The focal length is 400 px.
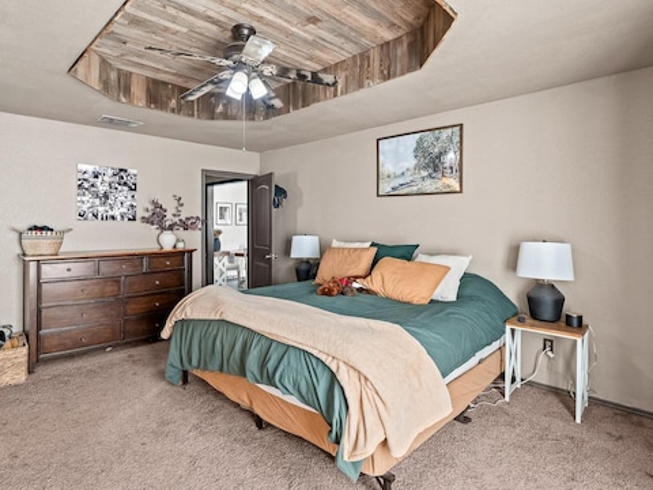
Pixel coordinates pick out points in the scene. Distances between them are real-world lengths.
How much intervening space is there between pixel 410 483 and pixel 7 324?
12.7 feet

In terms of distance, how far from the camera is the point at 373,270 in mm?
3505

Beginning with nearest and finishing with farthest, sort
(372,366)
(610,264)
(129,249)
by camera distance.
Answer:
(372,366)
(610,264)
(129,249)

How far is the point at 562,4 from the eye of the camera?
1921 millimetres

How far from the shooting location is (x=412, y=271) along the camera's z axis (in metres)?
3.23

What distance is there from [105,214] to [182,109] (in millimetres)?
1562

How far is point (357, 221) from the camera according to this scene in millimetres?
4545

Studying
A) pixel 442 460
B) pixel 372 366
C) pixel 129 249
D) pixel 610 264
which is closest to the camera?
pixel 372 366

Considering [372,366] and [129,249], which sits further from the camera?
[129,249]

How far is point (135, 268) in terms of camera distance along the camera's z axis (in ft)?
13.3

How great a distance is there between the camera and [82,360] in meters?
3.76

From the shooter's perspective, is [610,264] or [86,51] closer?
[86,51]

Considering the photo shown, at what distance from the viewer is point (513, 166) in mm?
3363

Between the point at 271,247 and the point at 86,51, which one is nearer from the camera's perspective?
the point at 86,51

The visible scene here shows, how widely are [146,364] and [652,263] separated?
4105 mm

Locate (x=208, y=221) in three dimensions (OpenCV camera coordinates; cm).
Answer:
(-164, -33, 544)

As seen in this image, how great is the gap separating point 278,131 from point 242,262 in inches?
166

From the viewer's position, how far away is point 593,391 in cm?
306

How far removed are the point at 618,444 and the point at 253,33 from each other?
335 cm

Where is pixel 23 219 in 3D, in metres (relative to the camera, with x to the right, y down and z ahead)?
(-2.96, -0.25, 3.78)

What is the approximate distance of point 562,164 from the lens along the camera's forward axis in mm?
3110

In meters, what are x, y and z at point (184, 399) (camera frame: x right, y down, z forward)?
(-1.06, 1.14, 2.95)

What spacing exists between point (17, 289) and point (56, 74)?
2.22m
